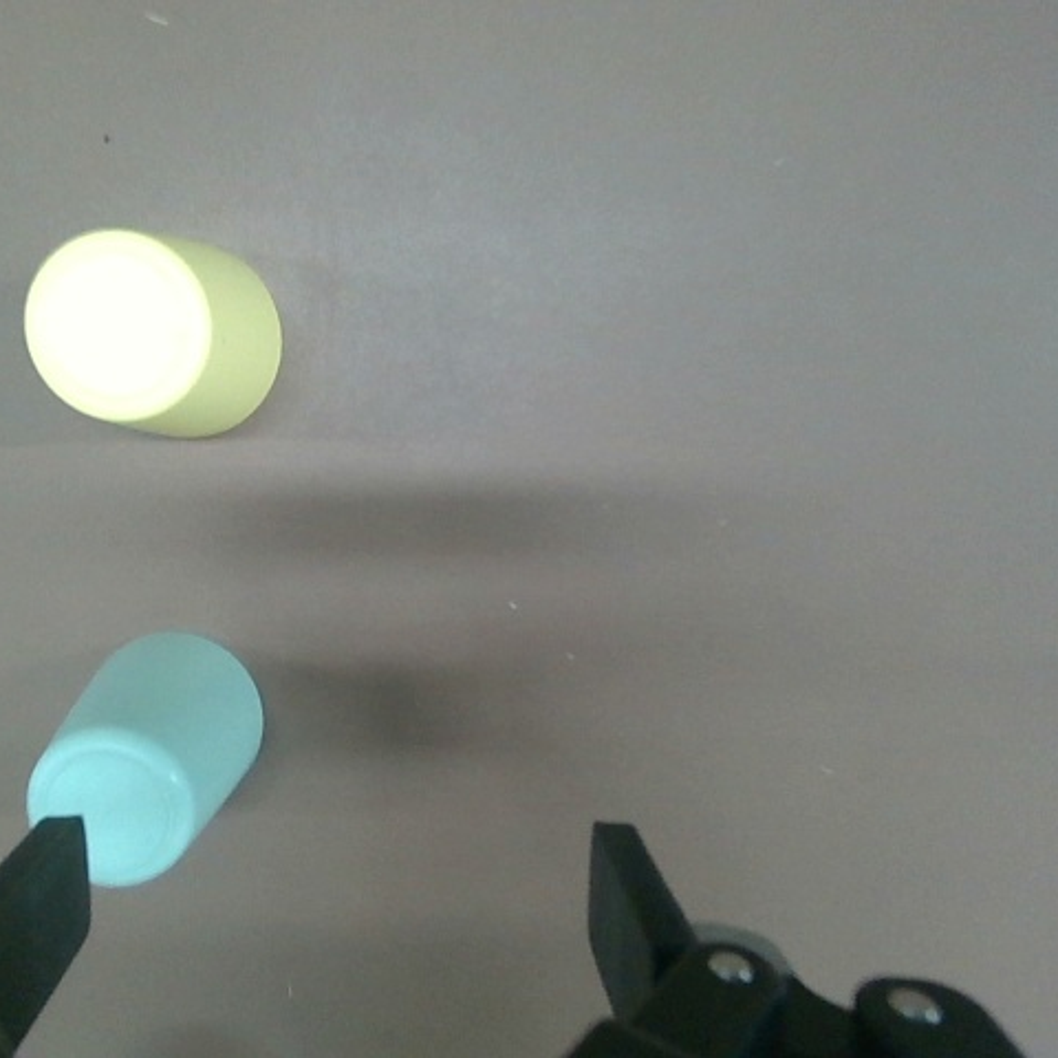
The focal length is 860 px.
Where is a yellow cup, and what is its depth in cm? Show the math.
Pixel: (150, 329)
Edge pixels: (129, 424), (176, 238)
Span in the image = √((176 − 129)² + (424 − 238)²) = 192 px
True span ≈ 5.7 cm
Distance from the camera = focal length × true span ÷ span in the image = 860 × 5.7 ÷ 192 = 25.5 cm
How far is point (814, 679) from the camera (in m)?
0.354
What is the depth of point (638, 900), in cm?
12.1
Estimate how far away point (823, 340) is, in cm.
33.0
